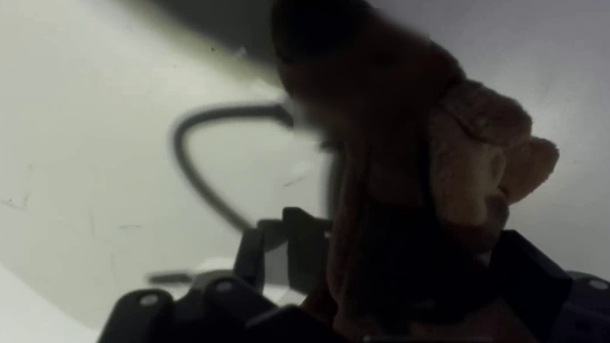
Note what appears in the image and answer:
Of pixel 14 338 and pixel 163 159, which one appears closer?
pixel 163 159

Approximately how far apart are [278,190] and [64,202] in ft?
0.342

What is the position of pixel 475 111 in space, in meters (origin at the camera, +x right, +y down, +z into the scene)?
(0.050, -0.018, 0.126)

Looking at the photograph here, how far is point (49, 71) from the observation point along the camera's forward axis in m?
0.186

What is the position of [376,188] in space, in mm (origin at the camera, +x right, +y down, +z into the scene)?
(24, 6, 143)

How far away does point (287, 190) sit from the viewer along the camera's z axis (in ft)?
0.646

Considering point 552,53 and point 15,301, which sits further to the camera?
point 15,301

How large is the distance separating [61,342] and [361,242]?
0.605 ft

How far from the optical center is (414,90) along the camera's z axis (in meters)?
0.134

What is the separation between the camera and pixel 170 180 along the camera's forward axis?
0.649 feet

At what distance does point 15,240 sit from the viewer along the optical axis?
210 millimetres

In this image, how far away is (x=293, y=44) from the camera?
0.145 metres

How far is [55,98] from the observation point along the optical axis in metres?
0.189

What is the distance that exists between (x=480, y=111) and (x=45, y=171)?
0.621ft

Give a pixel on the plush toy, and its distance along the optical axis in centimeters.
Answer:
(378,85), 13.6 centimeters

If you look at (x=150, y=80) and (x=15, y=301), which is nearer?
(x=150, y=80)

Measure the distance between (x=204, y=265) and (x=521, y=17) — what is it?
17.6 centimetres

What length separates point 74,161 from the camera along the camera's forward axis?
19.7 centimetres
